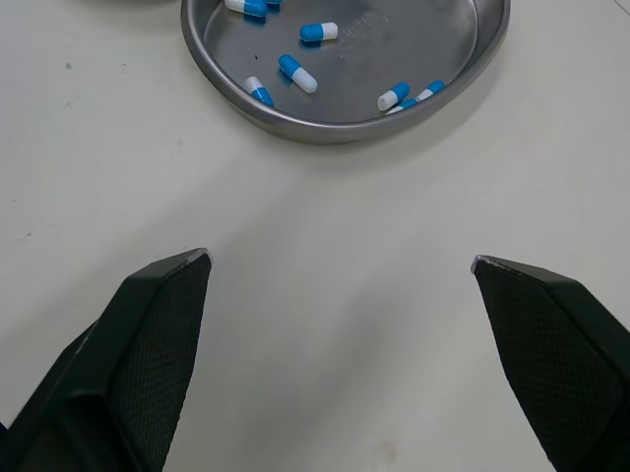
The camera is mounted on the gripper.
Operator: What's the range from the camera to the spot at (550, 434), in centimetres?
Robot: 7.0 centimetres.
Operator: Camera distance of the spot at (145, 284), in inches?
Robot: 2.8 inches.
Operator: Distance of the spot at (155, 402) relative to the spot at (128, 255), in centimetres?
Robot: 10.4 centimetres.
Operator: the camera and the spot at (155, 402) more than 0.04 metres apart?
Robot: Yes.
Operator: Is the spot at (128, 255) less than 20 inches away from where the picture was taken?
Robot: Yes.
